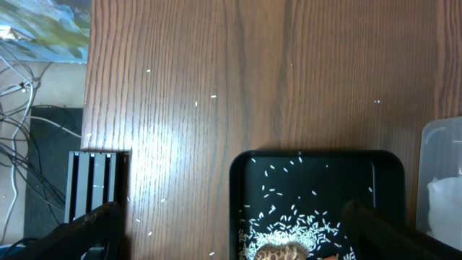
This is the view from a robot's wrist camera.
the black tray at column 336, row 173 ahead of fingertips along the approach axis	16 cm
side offset from the gripper to the black tray at column 336, row 173	13 cm right
